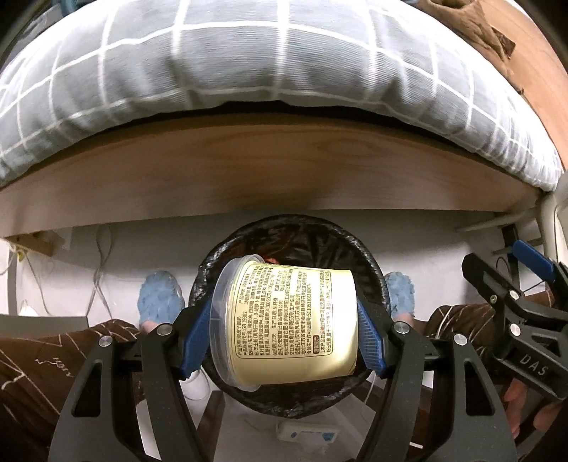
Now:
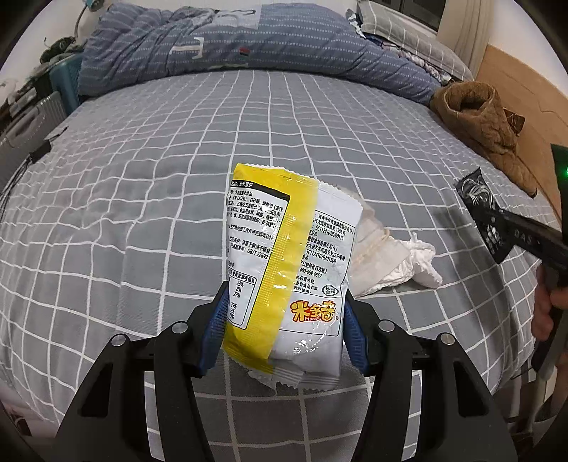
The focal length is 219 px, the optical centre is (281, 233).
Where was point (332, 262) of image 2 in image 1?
out of view
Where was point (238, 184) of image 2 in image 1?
moved
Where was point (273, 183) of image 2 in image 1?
out of view
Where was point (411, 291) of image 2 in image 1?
out of view
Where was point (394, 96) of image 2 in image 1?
out of view
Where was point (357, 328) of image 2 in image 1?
on the gripper
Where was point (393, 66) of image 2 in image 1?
out of view
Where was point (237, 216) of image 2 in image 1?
moved
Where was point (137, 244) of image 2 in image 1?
out of view
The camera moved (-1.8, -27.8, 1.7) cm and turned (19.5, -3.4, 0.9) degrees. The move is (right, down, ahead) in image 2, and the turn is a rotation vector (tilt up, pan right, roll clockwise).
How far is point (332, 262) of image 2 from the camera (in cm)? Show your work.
In image 1: out of view, so can't triangulate
Depth: about 10.0 cm
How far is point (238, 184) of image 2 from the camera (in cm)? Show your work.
In image 1: it moved, so can't triangulate
Depth: about 10.1 cm
